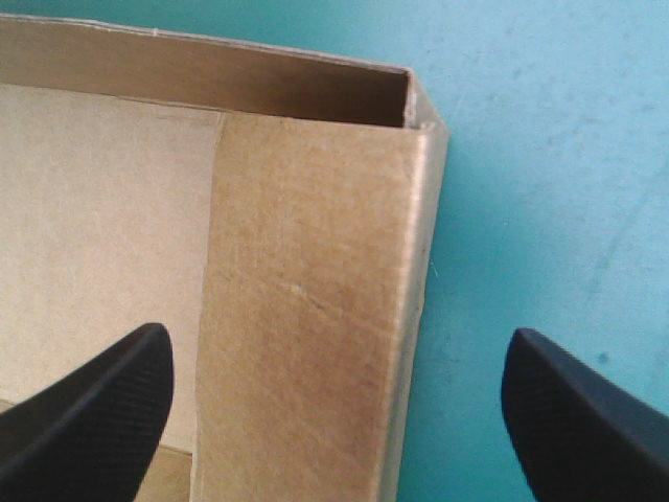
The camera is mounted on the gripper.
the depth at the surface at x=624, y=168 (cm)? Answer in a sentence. The depth of the surface at x=624, y=168 is 21 cm.
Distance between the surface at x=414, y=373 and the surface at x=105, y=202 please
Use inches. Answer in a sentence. Between the surface at x=414, y=373 and the surface at x=105, y=202, the distance is 7 in.
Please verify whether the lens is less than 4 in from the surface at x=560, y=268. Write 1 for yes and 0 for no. 0
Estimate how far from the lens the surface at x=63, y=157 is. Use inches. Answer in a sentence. The range from the camera to the surface at x=63, y=157 is 11 in.
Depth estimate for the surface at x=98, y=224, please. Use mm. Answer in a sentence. The surface at x=98, y=224 has a depth from the camera of 267 mm.
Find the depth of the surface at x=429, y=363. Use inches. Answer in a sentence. The camera sees the surface at x=429, y=363 at a depth of 9 in.
